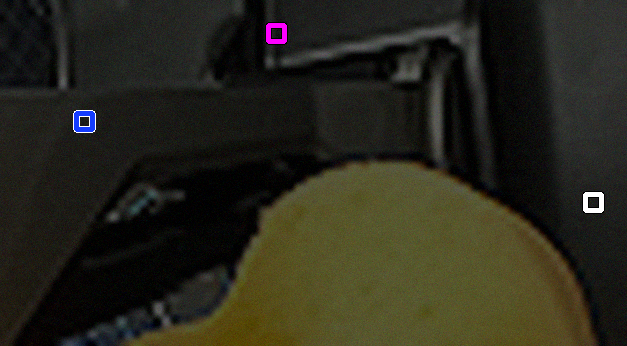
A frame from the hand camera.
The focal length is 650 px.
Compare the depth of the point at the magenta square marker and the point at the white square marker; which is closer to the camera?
The point at the white square marker
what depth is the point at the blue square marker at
About 18.8 cm
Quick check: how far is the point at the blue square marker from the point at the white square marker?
About 31.7 cm
